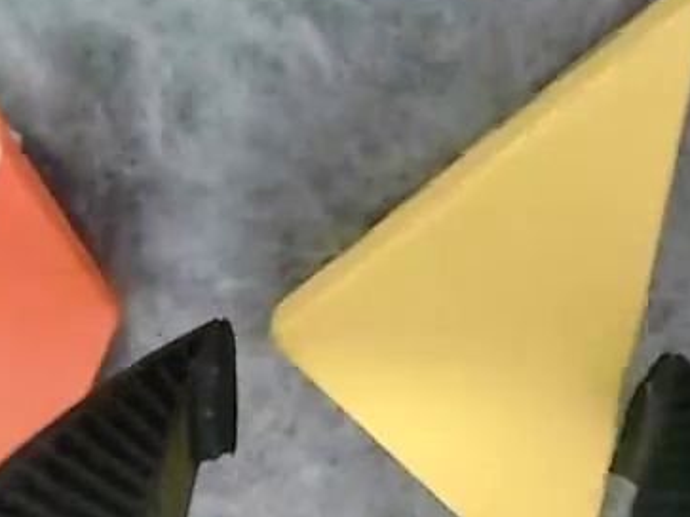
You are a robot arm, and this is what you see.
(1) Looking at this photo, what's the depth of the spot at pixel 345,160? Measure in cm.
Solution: 11.4 cm
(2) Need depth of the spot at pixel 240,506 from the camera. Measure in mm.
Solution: 143 mm
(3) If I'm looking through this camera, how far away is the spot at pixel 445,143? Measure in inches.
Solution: 4.5 in
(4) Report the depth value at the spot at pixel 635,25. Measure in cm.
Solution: 10.3 cm
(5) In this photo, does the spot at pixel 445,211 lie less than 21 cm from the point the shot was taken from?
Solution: Yes
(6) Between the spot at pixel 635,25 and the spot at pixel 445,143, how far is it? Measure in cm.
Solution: 2.6 cm
